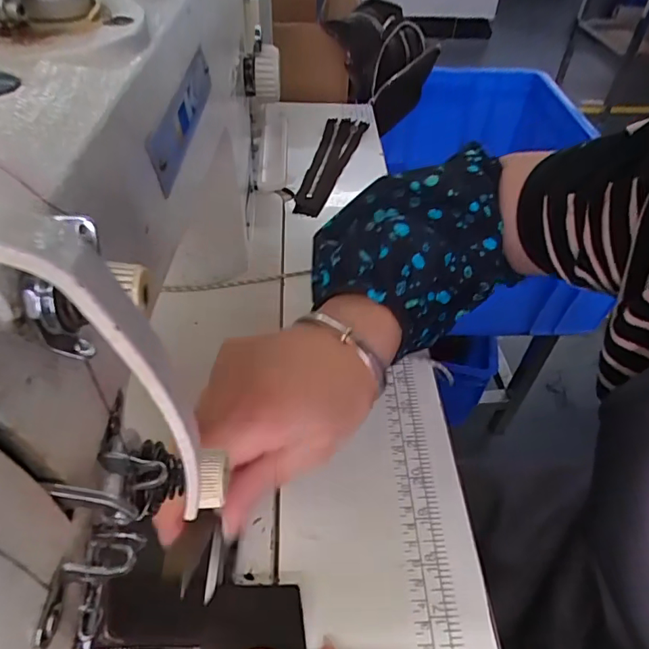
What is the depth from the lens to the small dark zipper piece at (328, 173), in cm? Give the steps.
Edge pixels: (350, 119), (296, 214)
Actual span across the view ≈ 12.2 cm
Span in pixels = √((350 − 296)² + (214 − 119)²) = 109 px
Focal length ≈ 510 px
Depth = focal length × actual span / span in pixels = 510 × 12.2 / 109 = 57.1 cm
